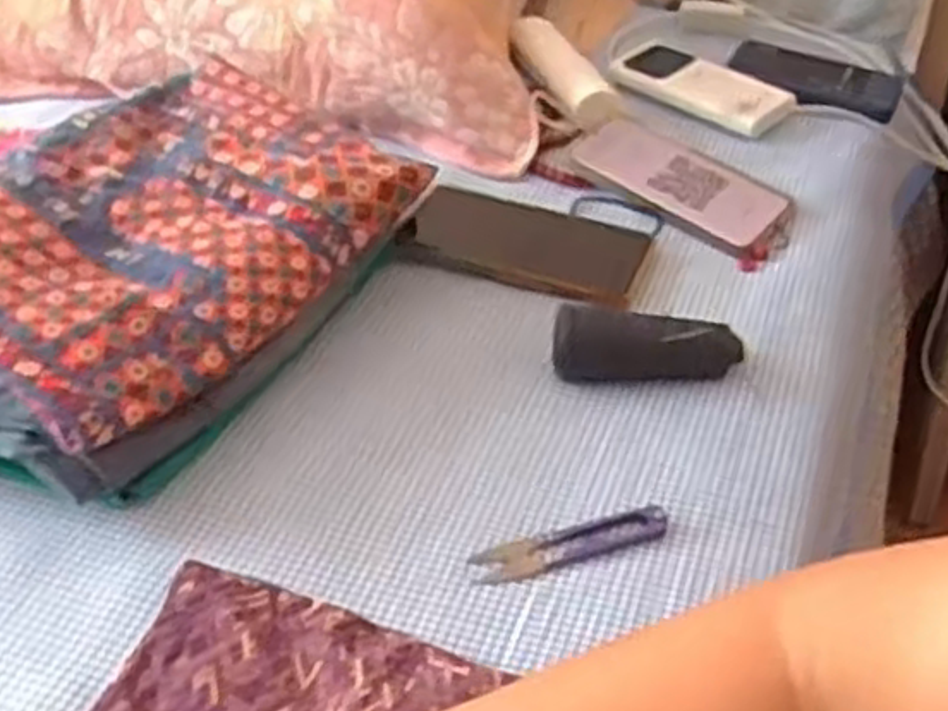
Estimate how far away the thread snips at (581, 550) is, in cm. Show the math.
Endpoints: (476, 572), (670, 519)
Physical size ≈ 10.1 cm
Size in pixels = √((670 - 476)² + (572 - 519)²) = 201 px
Focal length ≈ 1140 px
Distance = focal length × physical size / size in pixels = 1140 × 10.1 / 201 = 57.3 cm
